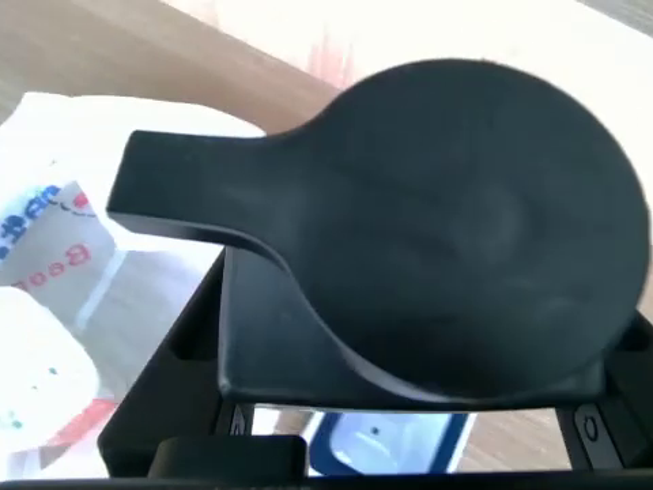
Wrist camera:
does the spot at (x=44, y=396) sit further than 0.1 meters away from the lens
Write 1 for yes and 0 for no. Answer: 1
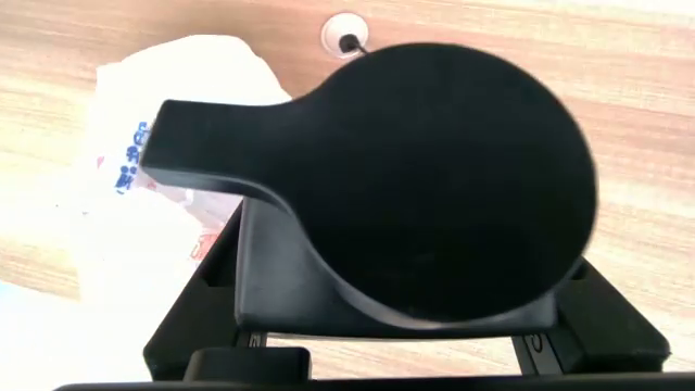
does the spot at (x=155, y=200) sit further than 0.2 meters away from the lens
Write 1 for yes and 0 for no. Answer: 1
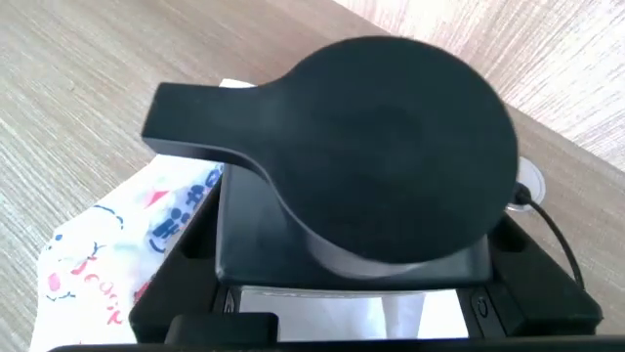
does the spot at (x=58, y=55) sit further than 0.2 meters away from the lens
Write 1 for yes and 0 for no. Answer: 1
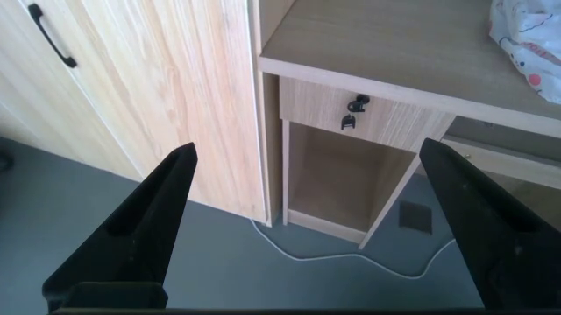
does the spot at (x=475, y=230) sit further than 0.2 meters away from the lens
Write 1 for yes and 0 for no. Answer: 0
